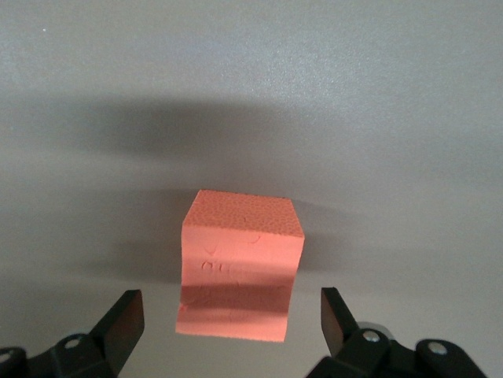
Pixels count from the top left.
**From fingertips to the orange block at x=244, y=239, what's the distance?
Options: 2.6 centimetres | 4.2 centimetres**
4.2 centimetres

